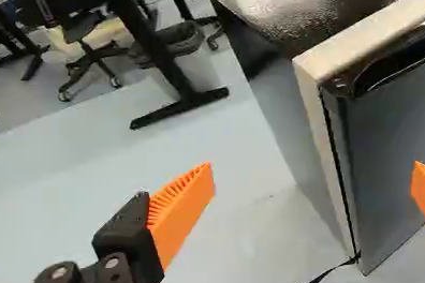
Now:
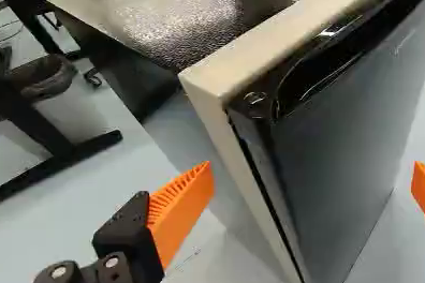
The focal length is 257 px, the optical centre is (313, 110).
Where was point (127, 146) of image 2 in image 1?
[232, 100]
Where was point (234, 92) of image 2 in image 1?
[327, 77]
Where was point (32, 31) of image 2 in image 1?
[175, 0]
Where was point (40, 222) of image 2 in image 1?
[168, 146]
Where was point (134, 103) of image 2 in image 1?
[251, 70]
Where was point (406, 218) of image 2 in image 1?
out of view
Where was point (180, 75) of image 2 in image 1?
[294, 60]
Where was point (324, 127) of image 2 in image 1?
[389, 110]
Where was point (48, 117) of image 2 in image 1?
[182, 69]
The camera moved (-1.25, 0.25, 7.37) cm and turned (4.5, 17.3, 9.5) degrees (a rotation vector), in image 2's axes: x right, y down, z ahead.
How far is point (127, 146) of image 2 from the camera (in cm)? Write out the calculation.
Same point in image 1: (232, 100)
Lens distortion: small
Without the rotation = (232, 100) rotated by (-4.5, -17.3, -9.5) degrees = (136, 143)
Disparity in x = 136 - 127 = 9 px, too small to triangulate
Depth by eye: about 116.7 cm
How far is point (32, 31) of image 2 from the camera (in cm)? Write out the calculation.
Same point in image 1: (175, 0)
Lens distortion: too large to triangulate
Depth by eye: about 157.9 cm
